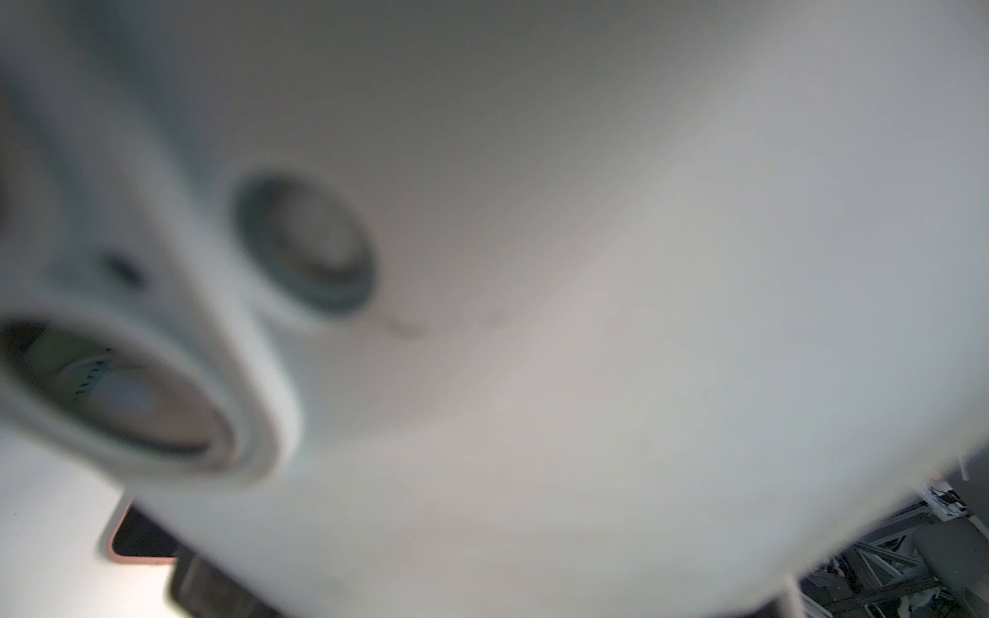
Prompt: Compute the left/right, up/down and forward/back components of the move to the phone at pixel <142, 544>, in the hand frame. Round it.
Response: 25 centimetres to the left, 15 centimetres down, 10 centimetres forward

